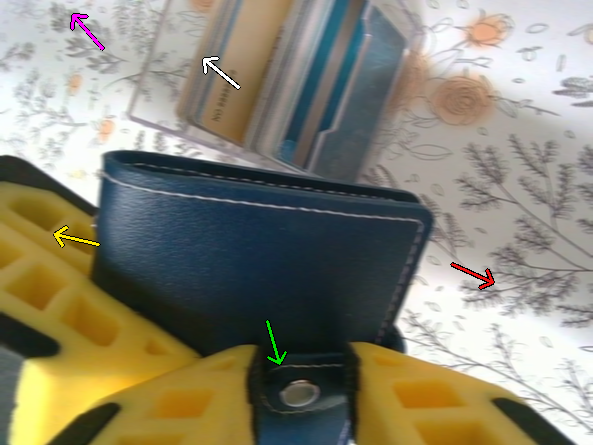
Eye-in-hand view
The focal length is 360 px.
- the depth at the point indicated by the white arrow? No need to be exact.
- 0.17 m
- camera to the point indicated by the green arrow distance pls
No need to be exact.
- 0.09 m
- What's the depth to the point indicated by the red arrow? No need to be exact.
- 0.18 m
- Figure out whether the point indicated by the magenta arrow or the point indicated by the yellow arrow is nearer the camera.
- the point indicated by the yellow arrow
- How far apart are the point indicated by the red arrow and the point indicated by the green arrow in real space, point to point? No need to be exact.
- 0.13 m
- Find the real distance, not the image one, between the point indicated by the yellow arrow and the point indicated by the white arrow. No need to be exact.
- 0.11 m
